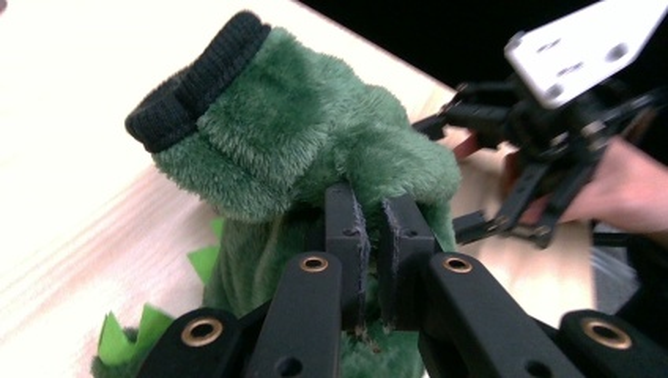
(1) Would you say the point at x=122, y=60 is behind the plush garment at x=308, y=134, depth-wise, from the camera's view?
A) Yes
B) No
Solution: A
